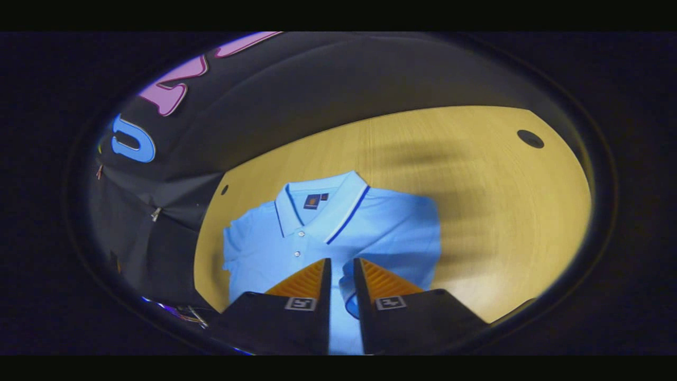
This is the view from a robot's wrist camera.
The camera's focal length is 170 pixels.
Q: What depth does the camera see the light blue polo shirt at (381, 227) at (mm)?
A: 211 mm or so.
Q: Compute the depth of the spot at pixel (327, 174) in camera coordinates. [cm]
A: 32.6 cm.
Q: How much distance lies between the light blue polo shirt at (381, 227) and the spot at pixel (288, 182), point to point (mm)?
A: Just about 229 mm.
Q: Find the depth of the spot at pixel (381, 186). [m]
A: Roughly 0.253 m.
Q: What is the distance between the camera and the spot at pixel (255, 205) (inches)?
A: 15.9 in or so.
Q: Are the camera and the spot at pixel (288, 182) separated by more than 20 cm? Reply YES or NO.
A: YES.
